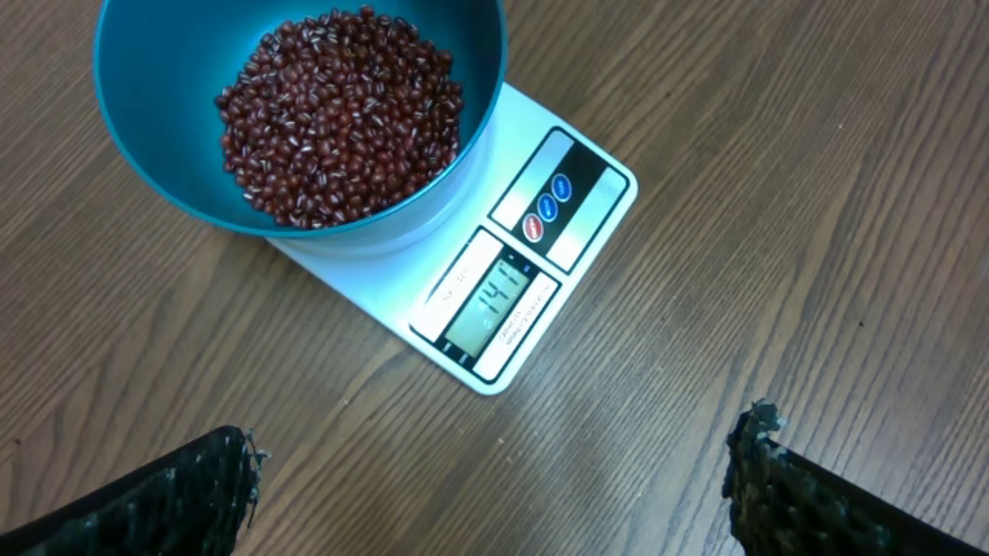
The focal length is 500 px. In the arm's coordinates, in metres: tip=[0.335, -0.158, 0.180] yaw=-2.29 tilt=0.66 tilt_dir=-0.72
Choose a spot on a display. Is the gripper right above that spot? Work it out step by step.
Display: pixel (486, 309)
Going straight down, the gripper lands at: (491, 409)
Error right in the image ≈ -0.004 m
Error up in the image ≈ 0.053 m
Image right, in the arm's axes = (cos(yaw), sin(yaw)) = (cos(-2.29), sin(-2.29)) = (-0.659, -0.752)
Image up, in the arm's axes = (-sin(yaw), cos(yaw)) = (0.752, -0.659)
Move = error right × image right + error up × image up = -0.004 × (-0.659, -0.752) + 0.053 × (0.752, -0.659) = (0.042, -0.032) m
Target = tip + move = (0.335, -0.158) + (0.042, -0.032) = (0.377, -0.190) m
Distance to move = √(0.042² + (-0.032)²) = 0.053 m
Lined up (within 0.02 m)? 0.053 ≥ 0.02, so no
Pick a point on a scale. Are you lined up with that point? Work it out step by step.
Scale: pixel (465, 272)
Going straight down, the gripper lands at: (491, 409)
Error right in the image ≈ -0.015 m
Error up in the image ≈ 0.072 m
Image right, in the arm's axes = (cos(yaw), sin(yaw)) = (cos(-2.29), sin(-2.29)) = (-0.659, -0.752)
Image up, in the arm's axes = (-sin(yaw), cos(yaw)) = (0.752, -0.659)
Move = error right × image right + error up × image up = -0.015 × (-0.659, -0.752) + 0.072 × (0.752, -0.659) = (0.064, -0.036) m
Target = tip + move = (0.335, -0.158) + (0.064, -0.036) = (0.399, -0.194) m
Distance to move = √(0.064² + (-0.036)²) = 0.073 m
Lined up (within 0.02 m)? 0.073 ≥ 0.02, so no
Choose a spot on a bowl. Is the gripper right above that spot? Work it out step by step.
Bowl: pixel (176, 45)
Going straight down, the gripper lands at: (491, 409)
Error right in the image ≈ -0.149 m
Error up in the image ≈ 0.166 m
Image right, in the arm's axes = (cos(yaw), sin(yaw)) = (cos(-2.29), sin(-2.29)) = (-0.659, -0.752)
Image up, in the arm's axes = (-sin(yaw), cos(yaw)) = (0.752, -0.659)
Move = error right × image right + error up × image up = -0.149 × (-0.659, -0.752) + 0.166 × (0.752, -0.659) = (0.223, 0.003) m
Target = tip + move = (0.335, -0.158) + (0.223, 0.003) = (0.558, -0.155) m
Distance to move = √(0.223² + 0.003²) = 0.223 m
Lined up (within 0.02 m)? 0.223 ≥ 0.02, so no
